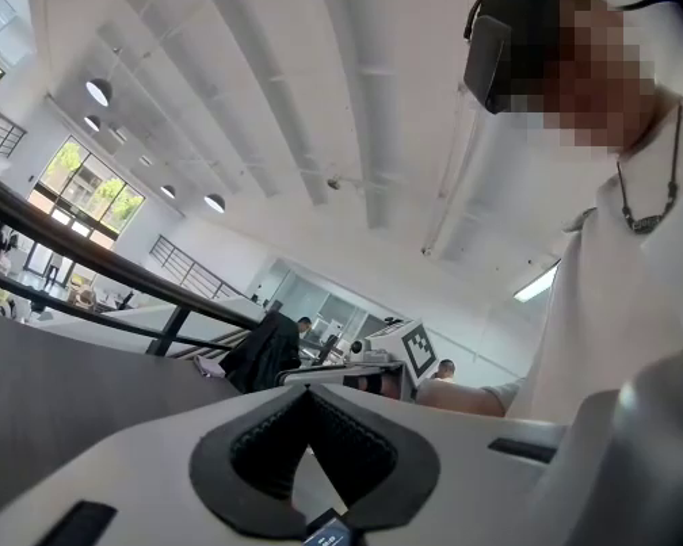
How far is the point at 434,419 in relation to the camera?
0.213 feet

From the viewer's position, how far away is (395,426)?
0.062m

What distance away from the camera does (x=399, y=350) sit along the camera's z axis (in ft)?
0.769

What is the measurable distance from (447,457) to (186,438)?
8.3 cm

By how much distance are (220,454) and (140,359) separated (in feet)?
2.374

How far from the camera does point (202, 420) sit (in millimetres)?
53

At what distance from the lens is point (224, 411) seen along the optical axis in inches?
2.45

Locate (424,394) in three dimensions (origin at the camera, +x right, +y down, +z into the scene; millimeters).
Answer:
(110, 152, 232)

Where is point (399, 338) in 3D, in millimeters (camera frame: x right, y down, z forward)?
(71, 78, 240)

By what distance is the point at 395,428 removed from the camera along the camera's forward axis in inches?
2.39

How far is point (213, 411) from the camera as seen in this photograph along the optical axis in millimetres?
60

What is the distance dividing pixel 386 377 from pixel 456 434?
0.188 metres

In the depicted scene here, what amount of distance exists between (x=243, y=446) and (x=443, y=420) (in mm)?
73

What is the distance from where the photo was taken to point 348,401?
82 mm

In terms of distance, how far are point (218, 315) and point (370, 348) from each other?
0.766 m

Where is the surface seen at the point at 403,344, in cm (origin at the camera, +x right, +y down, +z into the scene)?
(7.6, 8.6, 23.9)

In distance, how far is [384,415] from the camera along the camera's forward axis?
6.9 cm
